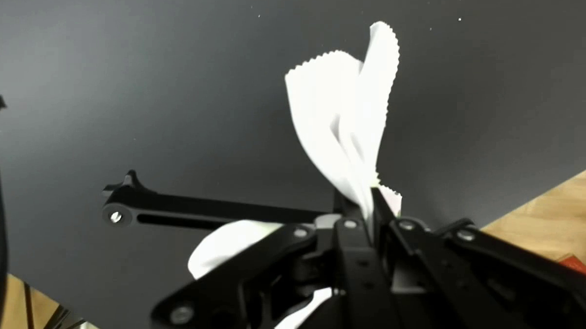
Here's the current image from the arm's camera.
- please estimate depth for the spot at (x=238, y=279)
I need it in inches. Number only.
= 3.8
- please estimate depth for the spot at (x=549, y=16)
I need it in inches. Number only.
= 18.0
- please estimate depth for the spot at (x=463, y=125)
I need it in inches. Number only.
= 20.4
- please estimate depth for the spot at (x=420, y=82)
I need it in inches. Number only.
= 19.1
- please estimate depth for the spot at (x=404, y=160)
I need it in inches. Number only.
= 21.2
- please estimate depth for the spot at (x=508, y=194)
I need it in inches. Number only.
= 22.6
